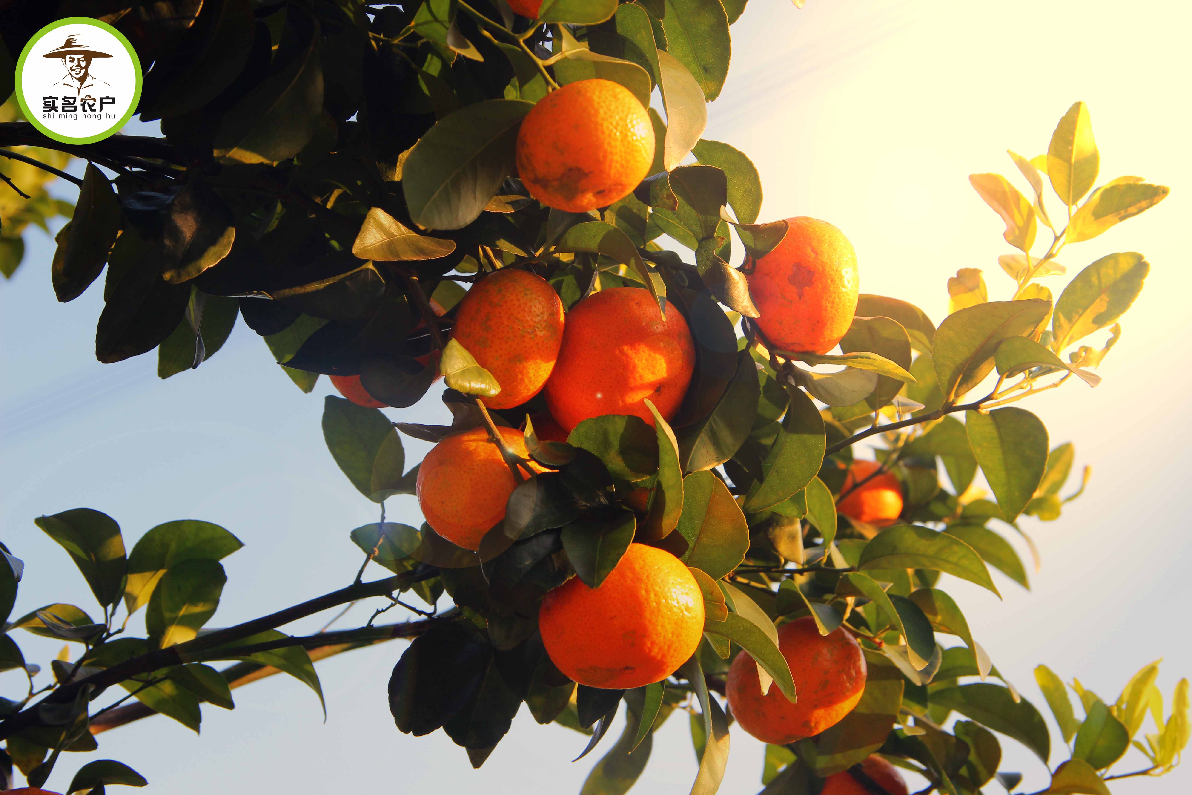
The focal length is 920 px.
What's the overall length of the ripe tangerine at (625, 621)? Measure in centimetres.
6.5 centimeters
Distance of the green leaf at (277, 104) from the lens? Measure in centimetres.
35.6 centimeters
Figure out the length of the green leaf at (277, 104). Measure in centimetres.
6.0 centimeters
